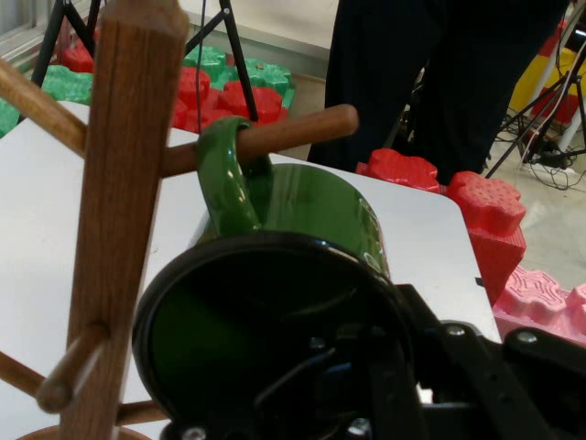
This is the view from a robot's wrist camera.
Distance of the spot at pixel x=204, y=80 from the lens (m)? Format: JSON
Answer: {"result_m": 1.110}
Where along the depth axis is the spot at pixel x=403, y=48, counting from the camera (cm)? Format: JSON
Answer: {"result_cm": 94.6}
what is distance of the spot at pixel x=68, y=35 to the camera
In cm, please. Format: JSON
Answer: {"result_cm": 104.8}
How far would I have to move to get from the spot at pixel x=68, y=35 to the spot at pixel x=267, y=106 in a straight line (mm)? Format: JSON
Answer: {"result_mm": 394}
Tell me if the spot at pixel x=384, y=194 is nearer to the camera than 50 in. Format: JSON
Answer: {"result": true}
